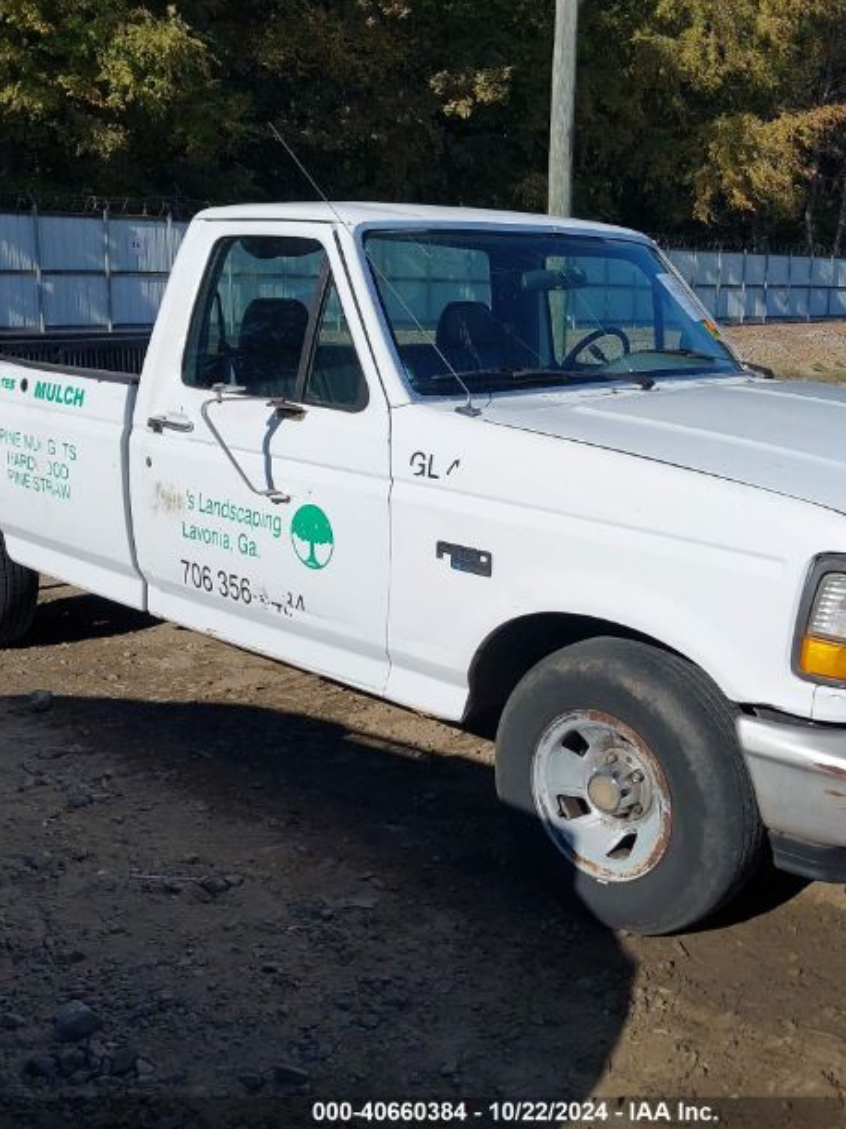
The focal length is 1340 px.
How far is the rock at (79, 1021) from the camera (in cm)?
343.7
